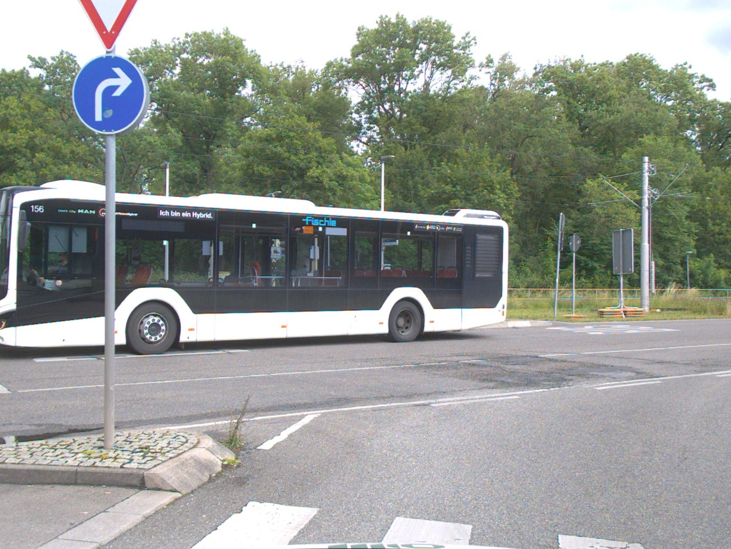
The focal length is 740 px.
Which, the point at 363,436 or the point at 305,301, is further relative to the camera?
the point at 305,301

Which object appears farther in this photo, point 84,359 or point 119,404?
point 84,359

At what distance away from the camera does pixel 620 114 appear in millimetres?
71565

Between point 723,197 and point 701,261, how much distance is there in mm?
7160

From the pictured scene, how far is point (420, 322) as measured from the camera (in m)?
17.4

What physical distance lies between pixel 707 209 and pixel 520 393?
61636 millimetres

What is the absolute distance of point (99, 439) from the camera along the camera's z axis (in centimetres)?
596

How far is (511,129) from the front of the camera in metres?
62.3

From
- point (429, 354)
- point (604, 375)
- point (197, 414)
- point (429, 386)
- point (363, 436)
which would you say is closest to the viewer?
point (363, 436)

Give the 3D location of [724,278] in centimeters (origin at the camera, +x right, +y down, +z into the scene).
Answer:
(3000, 30, 6233)

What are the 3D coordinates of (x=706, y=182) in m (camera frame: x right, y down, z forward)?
(32.42, -8.32, 70.94)

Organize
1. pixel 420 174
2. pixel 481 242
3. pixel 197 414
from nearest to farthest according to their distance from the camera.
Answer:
pixel 197 414 < pixel 481 242 < pixel 420 174

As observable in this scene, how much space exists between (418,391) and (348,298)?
640cm

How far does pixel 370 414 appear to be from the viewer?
8.07 metres

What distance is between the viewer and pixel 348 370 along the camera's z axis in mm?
11992

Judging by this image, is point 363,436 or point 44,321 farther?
point 44,321

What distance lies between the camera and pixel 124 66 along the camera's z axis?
5.66 m

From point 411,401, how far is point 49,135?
193ft

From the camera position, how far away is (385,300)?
659 inches

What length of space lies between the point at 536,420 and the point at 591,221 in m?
52.7

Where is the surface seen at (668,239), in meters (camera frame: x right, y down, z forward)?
(27.91, -3.13, 68.74)

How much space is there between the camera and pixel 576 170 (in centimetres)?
7650

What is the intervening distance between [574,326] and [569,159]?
1860 inches
